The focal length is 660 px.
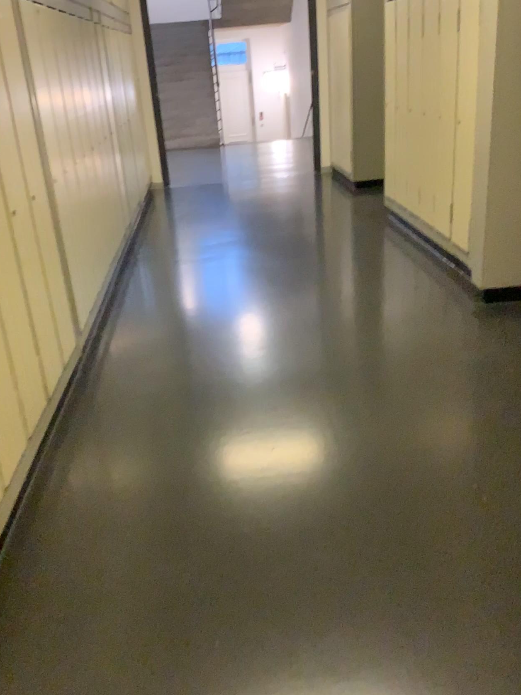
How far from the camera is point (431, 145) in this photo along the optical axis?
466 cm

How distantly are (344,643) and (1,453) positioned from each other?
1.23m

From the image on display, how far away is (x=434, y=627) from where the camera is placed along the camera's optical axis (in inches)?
71.1

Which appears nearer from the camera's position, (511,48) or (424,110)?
(511,48)

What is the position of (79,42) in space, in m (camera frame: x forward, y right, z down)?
(4.15, -1.15, -1.94)

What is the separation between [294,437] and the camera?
108 inches

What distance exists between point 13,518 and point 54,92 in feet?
7.20

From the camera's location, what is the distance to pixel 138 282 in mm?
4763

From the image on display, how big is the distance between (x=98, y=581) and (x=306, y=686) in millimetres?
735

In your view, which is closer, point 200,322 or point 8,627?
point 8,627

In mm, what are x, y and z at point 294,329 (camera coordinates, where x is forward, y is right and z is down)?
(3825, 194, -108)

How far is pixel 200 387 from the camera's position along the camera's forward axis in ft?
10.5

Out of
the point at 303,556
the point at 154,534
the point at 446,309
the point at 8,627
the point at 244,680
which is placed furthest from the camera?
the point at 446,309

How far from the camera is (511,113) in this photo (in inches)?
137

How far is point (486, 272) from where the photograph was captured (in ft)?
12.5

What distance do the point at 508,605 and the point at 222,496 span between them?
101 centimetres

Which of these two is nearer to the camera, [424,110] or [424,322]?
[424,322]

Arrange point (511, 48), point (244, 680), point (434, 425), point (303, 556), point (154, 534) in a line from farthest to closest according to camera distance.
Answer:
point (511, 48), point (434, 425), point (154, 534), point (303, 556), point (244, 680)

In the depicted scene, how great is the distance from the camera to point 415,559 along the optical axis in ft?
6.74

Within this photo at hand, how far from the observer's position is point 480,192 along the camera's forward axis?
3694 mm

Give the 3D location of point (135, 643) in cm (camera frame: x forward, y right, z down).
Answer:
(183, -34, 81)

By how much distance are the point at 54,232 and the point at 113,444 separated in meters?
1.06

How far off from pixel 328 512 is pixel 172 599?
0.61 metres
